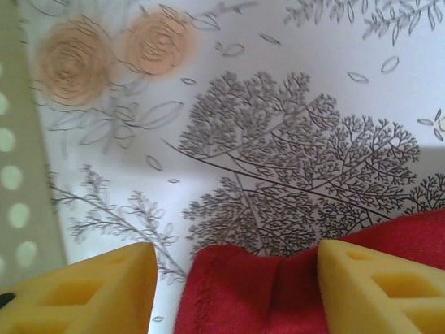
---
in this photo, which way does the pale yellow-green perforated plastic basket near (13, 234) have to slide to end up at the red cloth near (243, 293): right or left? right
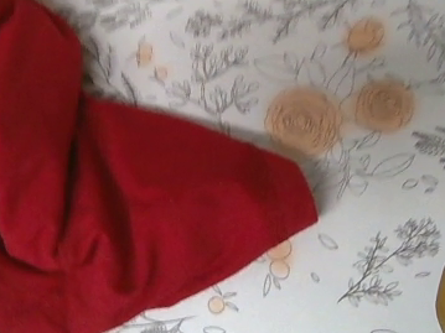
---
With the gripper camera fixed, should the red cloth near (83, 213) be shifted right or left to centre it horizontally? right
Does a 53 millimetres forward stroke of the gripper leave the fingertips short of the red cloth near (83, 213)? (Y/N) Y
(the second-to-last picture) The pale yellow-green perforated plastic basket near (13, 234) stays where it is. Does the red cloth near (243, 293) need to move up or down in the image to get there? up
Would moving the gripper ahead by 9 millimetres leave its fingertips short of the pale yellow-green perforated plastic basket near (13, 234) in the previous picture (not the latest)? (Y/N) Y
